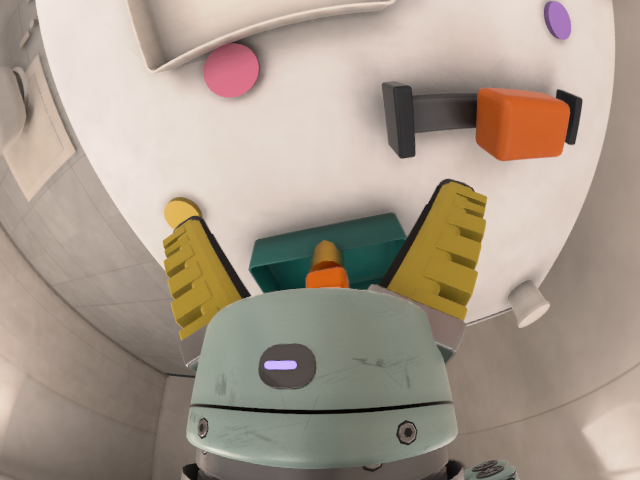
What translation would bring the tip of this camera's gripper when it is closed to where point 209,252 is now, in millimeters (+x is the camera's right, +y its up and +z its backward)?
(-43, -14, 29)

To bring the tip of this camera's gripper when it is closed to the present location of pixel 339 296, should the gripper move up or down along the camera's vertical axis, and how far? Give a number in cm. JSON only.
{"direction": "down", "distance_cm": 2.0}

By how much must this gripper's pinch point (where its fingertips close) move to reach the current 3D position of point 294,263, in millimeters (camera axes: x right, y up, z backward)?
(-34, -41, -210)

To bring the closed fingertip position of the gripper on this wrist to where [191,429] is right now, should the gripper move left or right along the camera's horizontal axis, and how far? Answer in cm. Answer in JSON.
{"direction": "left", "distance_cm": 2.5}

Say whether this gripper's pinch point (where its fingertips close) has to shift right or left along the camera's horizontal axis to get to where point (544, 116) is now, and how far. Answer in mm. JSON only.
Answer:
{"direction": "right", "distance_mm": 176}

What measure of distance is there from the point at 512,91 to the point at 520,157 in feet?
0.180

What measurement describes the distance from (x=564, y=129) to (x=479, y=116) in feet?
0.288

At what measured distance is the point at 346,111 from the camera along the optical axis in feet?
0.667

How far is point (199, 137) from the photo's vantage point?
0.682ft

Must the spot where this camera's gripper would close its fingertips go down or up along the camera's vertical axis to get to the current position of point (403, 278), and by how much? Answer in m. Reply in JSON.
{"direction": "down", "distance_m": 0.020}

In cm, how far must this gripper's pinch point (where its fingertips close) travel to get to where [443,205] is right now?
5.8

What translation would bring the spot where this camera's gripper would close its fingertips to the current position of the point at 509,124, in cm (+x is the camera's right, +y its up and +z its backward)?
(13.7, 7.4, -0.8)

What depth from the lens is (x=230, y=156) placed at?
226 mm

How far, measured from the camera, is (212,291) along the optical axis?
7.3cm

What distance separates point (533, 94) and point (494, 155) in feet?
0.238

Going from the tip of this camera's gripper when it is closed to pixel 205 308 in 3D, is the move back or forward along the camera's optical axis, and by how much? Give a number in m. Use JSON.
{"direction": "back", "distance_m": 0.049}

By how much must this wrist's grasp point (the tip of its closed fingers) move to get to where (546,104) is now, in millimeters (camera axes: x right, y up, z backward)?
(176, 96, 8)

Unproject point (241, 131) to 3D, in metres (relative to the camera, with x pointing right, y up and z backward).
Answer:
(-0.075, 0.103, -0.209)

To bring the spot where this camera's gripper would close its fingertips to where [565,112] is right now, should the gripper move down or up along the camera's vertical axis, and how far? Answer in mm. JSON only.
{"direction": "up", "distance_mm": 97}

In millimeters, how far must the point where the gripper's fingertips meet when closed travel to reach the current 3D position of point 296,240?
163
